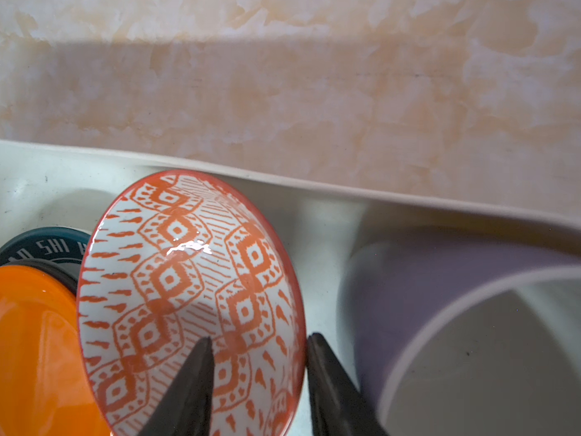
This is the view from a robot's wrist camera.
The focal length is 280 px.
the glossy round orange plate @ [14, 399] in-plane fingertip correction: left by 16.4 centimeters, down by 11.6 centimeters
